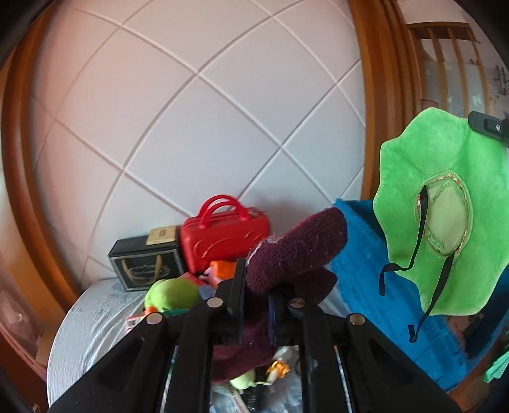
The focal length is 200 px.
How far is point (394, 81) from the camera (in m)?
0.560
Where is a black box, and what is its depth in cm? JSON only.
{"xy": [135, 260], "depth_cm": 55.0}
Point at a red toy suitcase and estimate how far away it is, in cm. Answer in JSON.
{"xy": [219, 235], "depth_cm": 56.7}
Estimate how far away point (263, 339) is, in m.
0.097
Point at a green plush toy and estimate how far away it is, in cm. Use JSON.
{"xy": [174, 293], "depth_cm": 41.9}
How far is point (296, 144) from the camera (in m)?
0.707
